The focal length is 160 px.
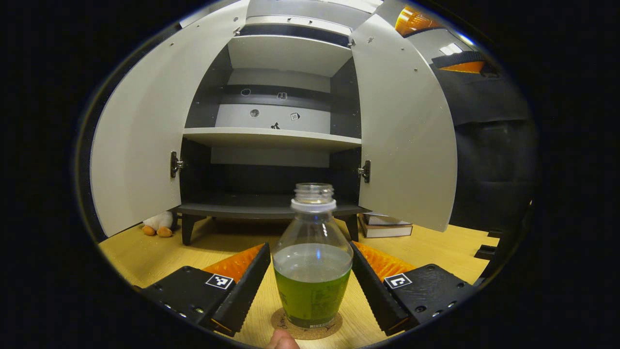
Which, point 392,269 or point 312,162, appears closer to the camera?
point 392,269

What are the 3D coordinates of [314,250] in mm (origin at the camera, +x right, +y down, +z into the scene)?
(1, 60, 102)

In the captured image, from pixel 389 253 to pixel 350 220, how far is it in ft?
0.565

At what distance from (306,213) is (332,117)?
0.632 meters

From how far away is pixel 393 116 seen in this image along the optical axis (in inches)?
11.51

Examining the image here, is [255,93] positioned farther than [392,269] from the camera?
Yes

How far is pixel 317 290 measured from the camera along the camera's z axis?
91 mm

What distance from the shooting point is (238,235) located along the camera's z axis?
435 mm

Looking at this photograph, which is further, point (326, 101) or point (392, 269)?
point (326, 101)

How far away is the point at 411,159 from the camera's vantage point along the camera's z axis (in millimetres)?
257

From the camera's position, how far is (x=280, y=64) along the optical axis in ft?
1.683

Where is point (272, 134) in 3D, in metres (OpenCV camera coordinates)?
(-0.094, -0.113, 0.341)

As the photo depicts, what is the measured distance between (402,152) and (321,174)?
1.338 feet

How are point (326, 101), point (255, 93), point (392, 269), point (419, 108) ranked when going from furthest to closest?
point (326, 101)
point (255, 93)
point (419, 108)
point (392, 269)

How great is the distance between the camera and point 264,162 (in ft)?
1.905

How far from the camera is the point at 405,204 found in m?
0.270

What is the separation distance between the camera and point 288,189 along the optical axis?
62.6cm

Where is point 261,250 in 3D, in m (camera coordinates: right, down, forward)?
(-0.049, 0.079, 0.129)

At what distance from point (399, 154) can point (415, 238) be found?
15.66 inches

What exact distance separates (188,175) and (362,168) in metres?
0.466

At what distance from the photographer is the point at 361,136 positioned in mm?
435

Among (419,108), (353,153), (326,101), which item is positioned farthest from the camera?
(326,101)

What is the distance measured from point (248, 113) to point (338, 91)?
390 mm
